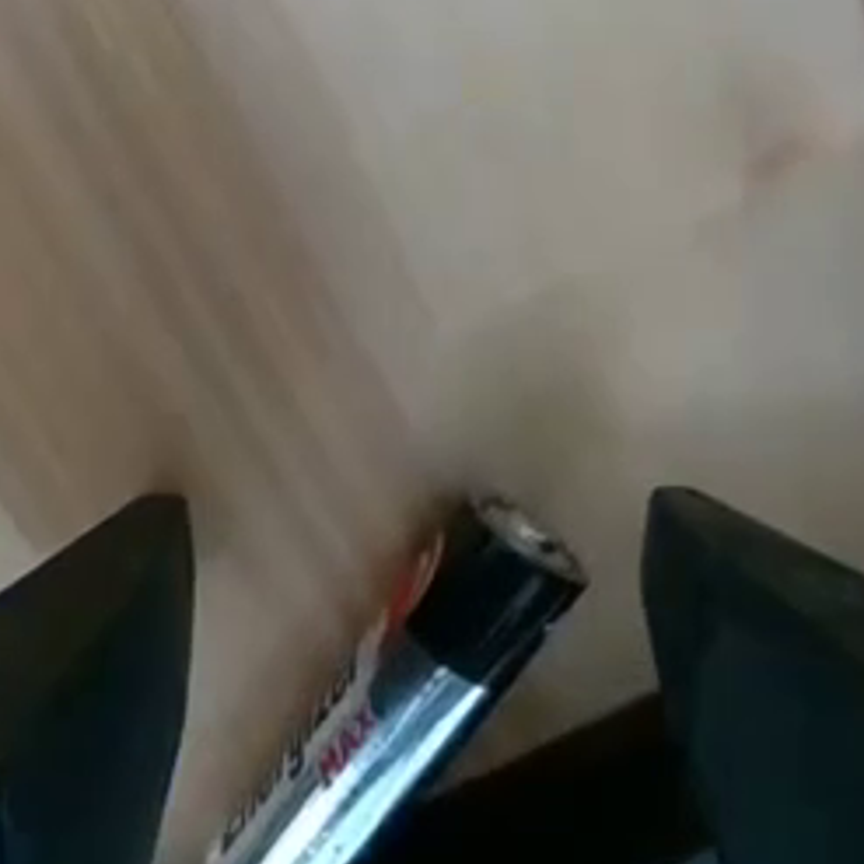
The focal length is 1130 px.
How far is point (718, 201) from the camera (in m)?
0.096
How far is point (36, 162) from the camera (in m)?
0.087
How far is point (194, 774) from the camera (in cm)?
11.4
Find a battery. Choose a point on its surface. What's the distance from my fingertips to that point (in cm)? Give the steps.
Where the fingertips would meet: pixel (421, 542), depth ≈ 10.9 cm
Battery: pixel (491, 582), depth ≈ 9.6 cm
Ahead = object depth - fingertip depth = 9.6 - 10.9 = -1.3 cm
Right of the fingertips ≈ 0.5 cm
Down from the fingertips ≈ 0.1 cm
Distance = sqrt(ahead^2 + right^2 + down^2) = sqrt((-1.3)^2 + 0.5^2 + 0.1^2) = 1.4 cm
